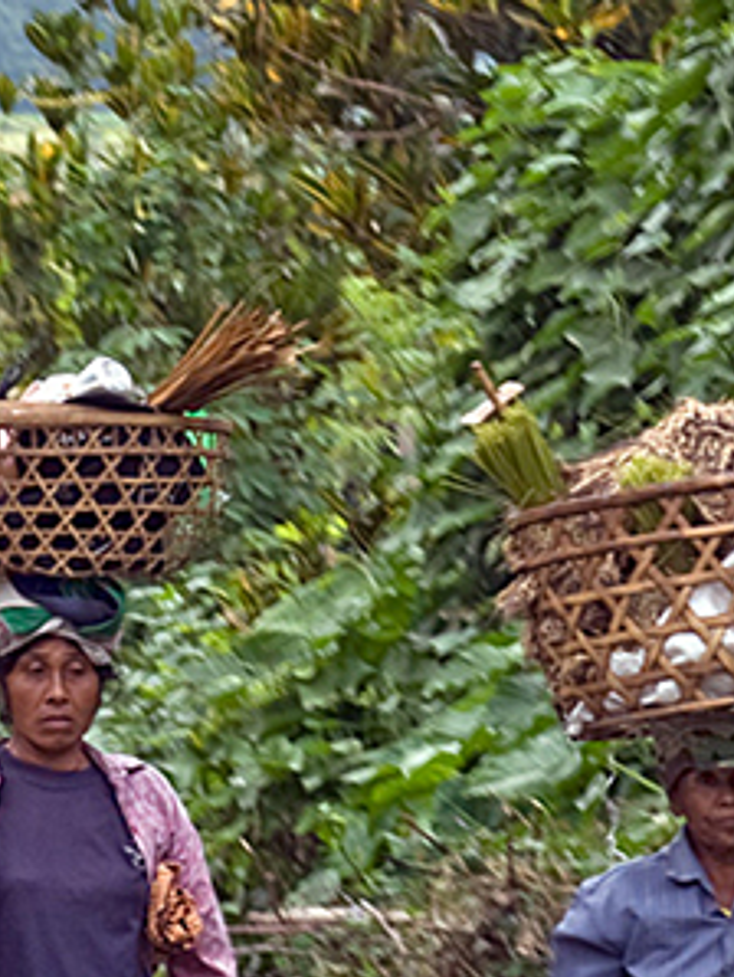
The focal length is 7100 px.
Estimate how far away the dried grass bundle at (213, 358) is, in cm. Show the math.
Opposite edges: (148, 408), (295, 327)
Physical size ≈ 34.1 cm
Size in pixels = √((295 − 148)² + (408 − 327)²) = 168 px
Depth = focal length × physical size / size in pixels = 7100 × 34.1 / 168 = 1441.1 cm
